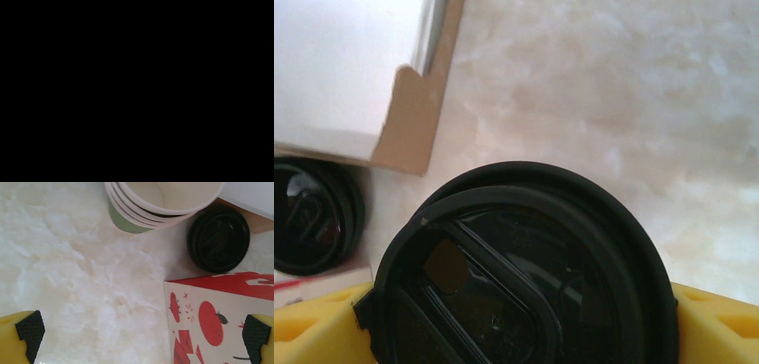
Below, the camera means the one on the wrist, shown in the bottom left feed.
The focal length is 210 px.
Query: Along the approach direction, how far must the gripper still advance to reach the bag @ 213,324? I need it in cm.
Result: approx. 6.3 cm
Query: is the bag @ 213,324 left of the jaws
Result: no
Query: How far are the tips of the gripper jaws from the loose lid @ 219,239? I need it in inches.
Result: approx. 9.2 in
